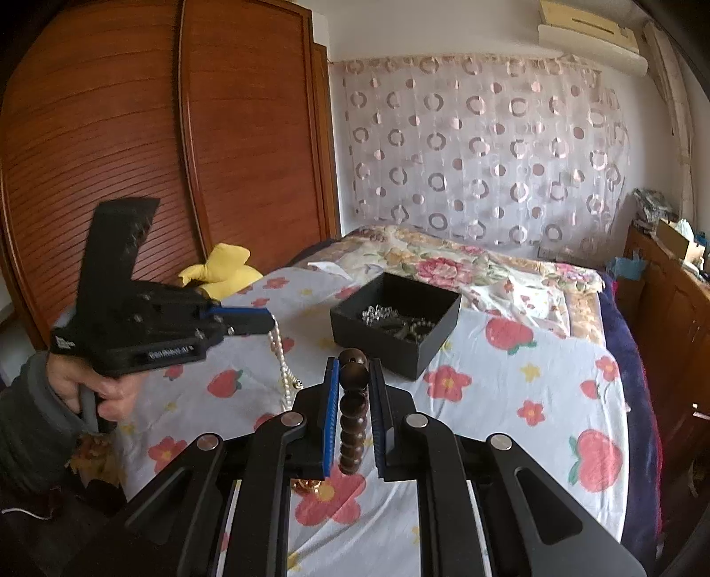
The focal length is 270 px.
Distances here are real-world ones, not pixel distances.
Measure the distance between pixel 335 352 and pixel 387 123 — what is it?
6.901 feet

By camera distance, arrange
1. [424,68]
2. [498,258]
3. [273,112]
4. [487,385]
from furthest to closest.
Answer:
[424,68], [498,258], [273,112], [487,385]

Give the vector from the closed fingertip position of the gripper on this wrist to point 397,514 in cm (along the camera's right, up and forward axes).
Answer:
(3.5, -13.9, 4.1)

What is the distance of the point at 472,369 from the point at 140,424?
1.400 feet

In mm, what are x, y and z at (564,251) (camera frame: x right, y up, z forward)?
(1565, 353, 1570)

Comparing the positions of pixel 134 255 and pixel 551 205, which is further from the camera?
pixel 551 205

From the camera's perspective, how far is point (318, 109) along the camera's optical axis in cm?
116.5

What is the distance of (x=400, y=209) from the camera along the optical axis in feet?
7.134

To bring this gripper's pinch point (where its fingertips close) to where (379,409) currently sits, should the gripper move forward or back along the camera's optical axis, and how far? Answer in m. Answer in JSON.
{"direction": "back", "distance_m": 0.044}

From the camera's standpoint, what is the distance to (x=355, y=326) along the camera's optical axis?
320 millimetres

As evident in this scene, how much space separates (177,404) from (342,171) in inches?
92.43

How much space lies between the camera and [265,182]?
1052mm

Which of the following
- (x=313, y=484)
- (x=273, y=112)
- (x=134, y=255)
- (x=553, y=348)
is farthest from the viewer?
(x=273, y=112)

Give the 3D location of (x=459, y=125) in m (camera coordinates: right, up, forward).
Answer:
(0.759, 1.256, 1.578)

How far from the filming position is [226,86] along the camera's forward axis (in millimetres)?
714

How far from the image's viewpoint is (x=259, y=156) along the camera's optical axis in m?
0.979

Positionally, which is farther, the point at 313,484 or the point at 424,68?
the point at 424,68

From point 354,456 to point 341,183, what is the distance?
246.9cm

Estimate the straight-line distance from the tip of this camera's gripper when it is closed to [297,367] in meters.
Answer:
0.224

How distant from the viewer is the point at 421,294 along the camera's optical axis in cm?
38.3

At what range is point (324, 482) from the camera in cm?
20.2

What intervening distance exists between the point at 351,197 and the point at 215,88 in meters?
1.735

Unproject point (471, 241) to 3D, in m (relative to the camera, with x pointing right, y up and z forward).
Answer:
(0.930, 0.454, 1.983)

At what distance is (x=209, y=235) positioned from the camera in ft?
2.891

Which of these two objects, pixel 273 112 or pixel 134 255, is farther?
pixel 273 112

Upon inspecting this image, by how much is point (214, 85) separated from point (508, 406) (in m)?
1.204

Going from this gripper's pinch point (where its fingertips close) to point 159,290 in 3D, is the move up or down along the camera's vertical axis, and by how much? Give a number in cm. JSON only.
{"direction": "up", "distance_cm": 4.4}
